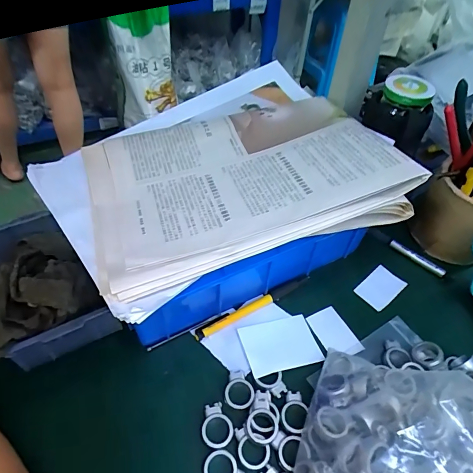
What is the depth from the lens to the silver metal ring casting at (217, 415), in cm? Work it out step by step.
Edge pixels: (218, 402), (218, 449)
Real size across the view ≈ 3.9 cm
Size in pixels = 449 - 402 = 47 px
Focal length ≈ 360 px
Distance from the camera = focal length * real size / size in pixels = 360 * 3.9 / 47 = 29.9 cm
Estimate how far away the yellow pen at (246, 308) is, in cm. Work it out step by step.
Edge pixels: (194, 337), (308, 277)
Real size across the view ≈ 13.4 cm
Size in pixels = sqrt((308 - 194)^2 + (337 - 277)^2) = 129 px
Distance from the camera = focal length * real size / size in pixels = 360 * 13.4 / 129 = 37.4 cm
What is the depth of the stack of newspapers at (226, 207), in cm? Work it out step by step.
Edge pixels: (83, 265), (387, 138)
Real size across the view ≈ 32.4 cm
Size in pixels = sqrt((387 - 83)^2 + (265 - 138)^2) = 329 px
Distance from the camera = focal length * real size / size in pixels = 360 * 32.4 / 329 = 35.5 cm
